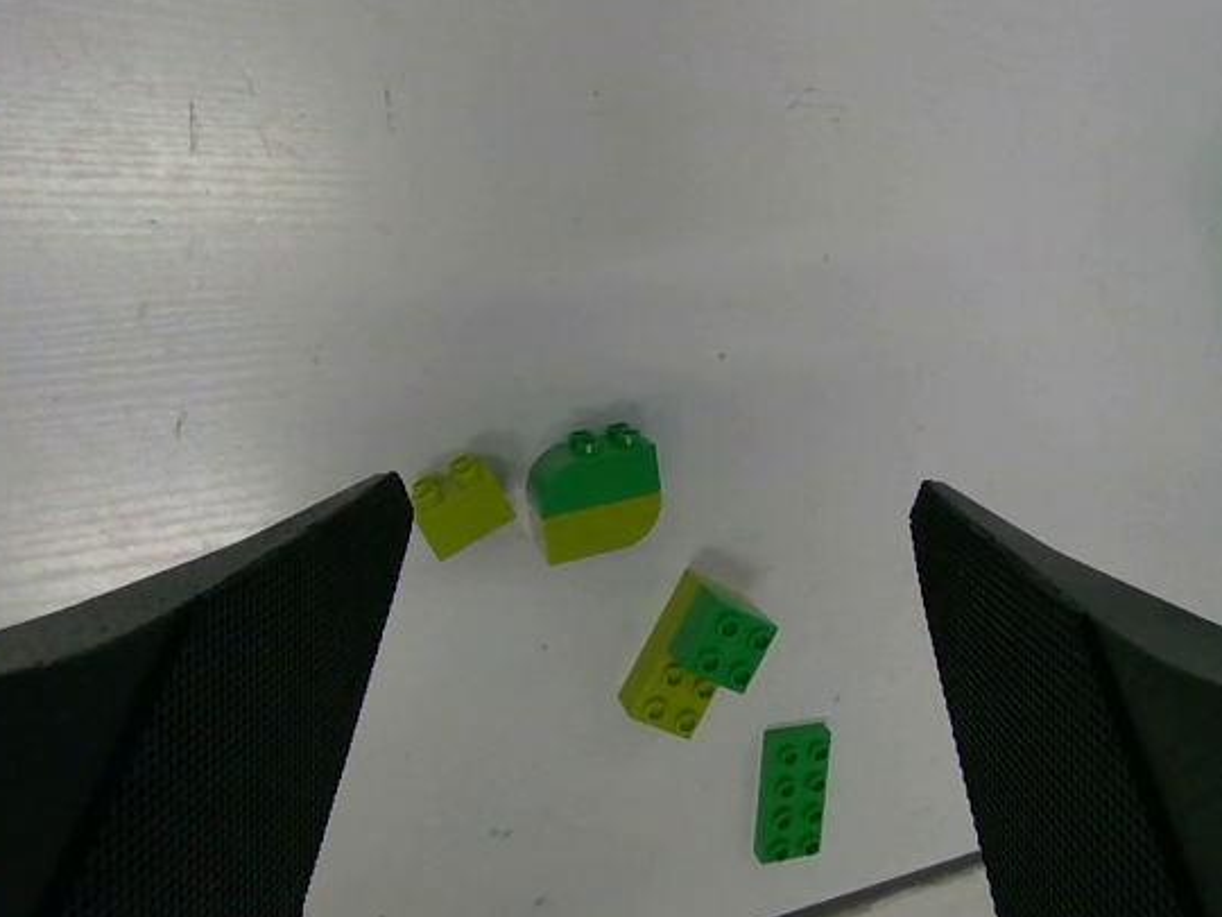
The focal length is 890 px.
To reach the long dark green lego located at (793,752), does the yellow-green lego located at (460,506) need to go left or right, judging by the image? Right
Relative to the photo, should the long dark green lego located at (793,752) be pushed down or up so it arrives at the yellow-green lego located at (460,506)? Up
